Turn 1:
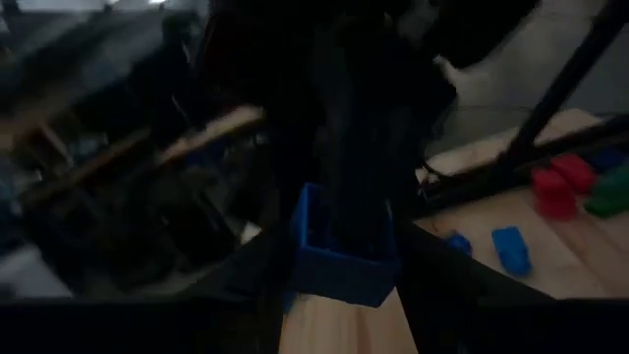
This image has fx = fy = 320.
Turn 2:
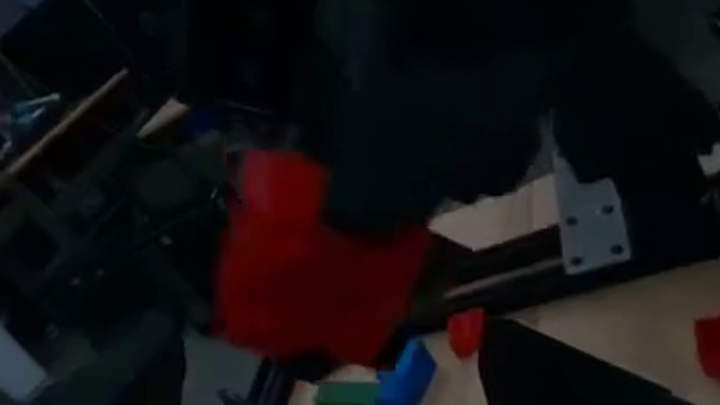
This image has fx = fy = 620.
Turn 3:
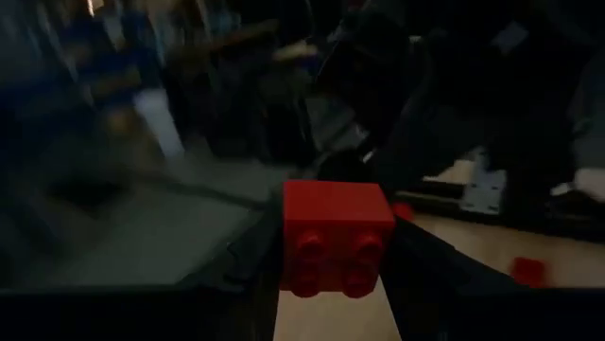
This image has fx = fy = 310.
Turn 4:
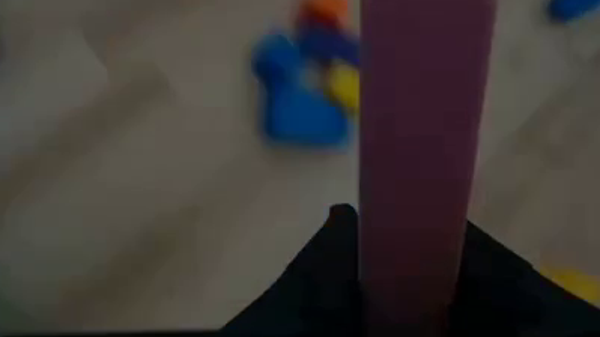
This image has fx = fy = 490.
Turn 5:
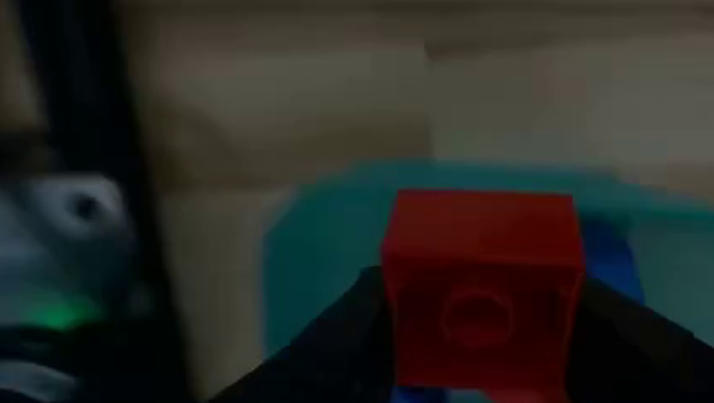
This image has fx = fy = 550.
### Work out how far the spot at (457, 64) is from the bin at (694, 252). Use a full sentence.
The direct distance between the spot at (457, 64) and the bin at (694, 252) works out to 0.115 m.

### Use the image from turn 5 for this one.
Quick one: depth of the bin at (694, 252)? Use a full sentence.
Relative to the camera, the bin at (694, 252) sits at a depth of 0.191 m.

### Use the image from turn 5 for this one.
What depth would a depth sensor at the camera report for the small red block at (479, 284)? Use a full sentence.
The depth of the small red block at (479, 284) is 0.085 m.

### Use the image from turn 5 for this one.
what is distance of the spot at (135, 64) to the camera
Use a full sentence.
The range from the camera to the spot at (135, 64) is 0.196 m.

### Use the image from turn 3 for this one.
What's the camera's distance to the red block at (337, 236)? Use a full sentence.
Measured from the camera, the red block at (337, 236) is 0.086 m away.

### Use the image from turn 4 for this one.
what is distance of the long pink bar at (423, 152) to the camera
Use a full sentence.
The estimated depth of the long pink bar at (423, 152) from the camera is 0.061 m.

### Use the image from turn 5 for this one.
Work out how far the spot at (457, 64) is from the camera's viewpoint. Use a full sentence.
The distance from the camera to the spot at (457, 64) is 0.183 m.

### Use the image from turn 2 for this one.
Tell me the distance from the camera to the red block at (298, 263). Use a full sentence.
From where the picture was taken, the red block at (298, 263) is about 0.104 m away.

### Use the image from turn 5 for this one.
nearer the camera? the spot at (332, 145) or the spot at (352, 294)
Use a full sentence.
Between the spot at (332, 145) and the spot at (352, 294), the one closer to the camera is the spot at (352, 294).

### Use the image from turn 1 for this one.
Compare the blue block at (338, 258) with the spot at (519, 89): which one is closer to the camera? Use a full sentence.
The blue block at (338, 258) and the spot at (519, 89) differ in depth, and the closer of them is the blue block at (338, 258).

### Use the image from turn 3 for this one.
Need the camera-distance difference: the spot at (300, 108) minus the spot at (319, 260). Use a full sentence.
The offset in depth of the spot at (300, 108) relative to the spot at (319, 260) is 2.241 m.

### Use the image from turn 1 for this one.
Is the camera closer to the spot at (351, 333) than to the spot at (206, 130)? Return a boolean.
true

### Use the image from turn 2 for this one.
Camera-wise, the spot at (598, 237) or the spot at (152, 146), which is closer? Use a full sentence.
Looking at the spot at (598, 237) and the spot at (152, 146), what sits nearer the lens is the spot at (598, 237).

